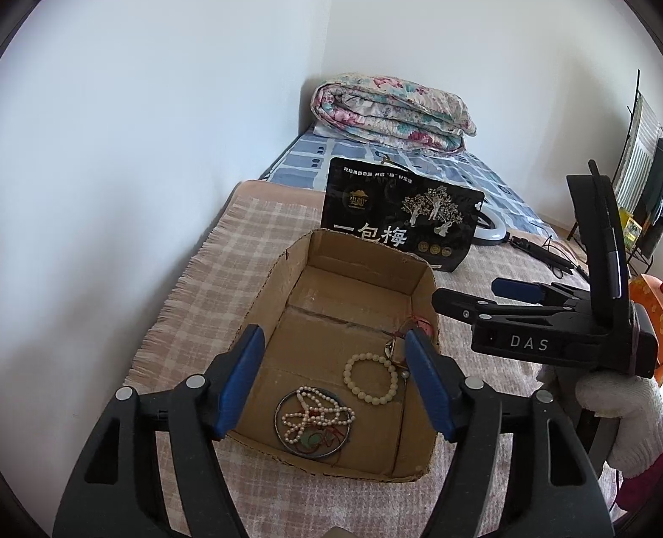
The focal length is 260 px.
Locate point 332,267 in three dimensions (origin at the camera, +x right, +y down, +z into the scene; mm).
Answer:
(2, -3, 353)

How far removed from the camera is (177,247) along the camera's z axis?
32.2 centimetres

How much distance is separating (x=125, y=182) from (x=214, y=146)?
209 millimetres

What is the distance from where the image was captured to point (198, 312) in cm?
28.0

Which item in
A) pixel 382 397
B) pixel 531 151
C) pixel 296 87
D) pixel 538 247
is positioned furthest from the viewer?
pixel 531 151

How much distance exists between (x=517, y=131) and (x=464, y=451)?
1952 millimetres

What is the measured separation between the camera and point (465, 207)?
1.122ft

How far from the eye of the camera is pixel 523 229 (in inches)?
24.99

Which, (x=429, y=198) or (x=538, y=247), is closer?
(x=429, y=198)

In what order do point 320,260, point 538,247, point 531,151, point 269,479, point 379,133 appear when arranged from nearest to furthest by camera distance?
point 269,479, point 320,260, point 538,247, point 379,133, point 531,151

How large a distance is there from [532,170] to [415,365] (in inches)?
81.32

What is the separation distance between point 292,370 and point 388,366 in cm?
10.1

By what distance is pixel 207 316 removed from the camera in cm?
28.0

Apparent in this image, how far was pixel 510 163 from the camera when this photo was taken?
1.403 metres

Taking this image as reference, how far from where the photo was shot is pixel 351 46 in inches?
42.15

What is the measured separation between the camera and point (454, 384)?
0.246 ft

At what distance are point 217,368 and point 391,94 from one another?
1.097 metres

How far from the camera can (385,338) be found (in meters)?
0.288

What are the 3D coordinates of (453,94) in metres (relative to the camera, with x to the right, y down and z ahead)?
(0.535, -0.760, 0.869)

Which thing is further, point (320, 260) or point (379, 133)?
point (379, 133)

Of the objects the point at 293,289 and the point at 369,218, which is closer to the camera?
the point at 293,289

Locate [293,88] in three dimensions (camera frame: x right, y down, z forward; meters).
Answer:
(-0.133, -0.628, 0.748)

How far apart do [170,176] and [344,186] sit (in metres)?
0.234
